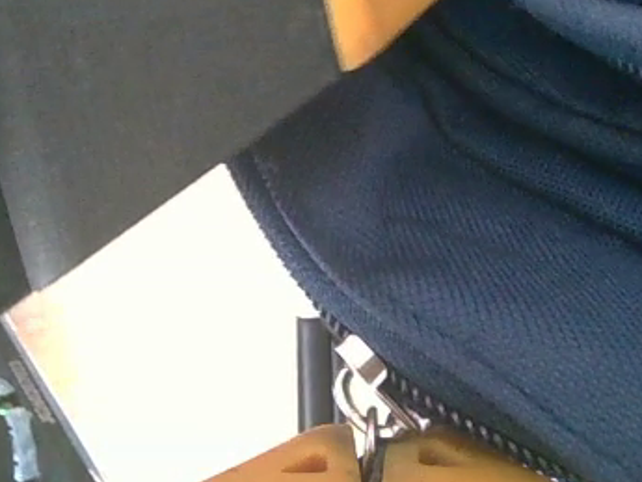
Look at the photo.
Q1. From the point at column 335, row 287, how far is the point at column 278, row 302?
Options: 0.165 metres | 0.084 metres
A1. 0.165 metres

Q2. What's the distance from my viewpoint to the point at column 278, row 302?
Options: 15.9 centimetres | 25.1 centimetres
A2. 25.1 centimetres

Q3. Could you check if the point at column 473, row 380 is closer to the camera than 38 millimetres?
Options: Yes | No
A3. No

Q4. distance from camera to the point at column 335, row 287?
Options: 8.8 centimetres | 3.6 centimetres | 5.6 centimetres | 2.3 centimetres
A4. 8.8 centimetres

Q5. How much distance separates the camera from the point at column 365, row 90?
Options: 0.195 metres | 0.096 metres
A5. 0.096 metres

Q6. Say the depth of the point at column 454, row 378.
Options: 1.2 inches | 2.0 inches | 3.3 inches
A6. 3.3 inches

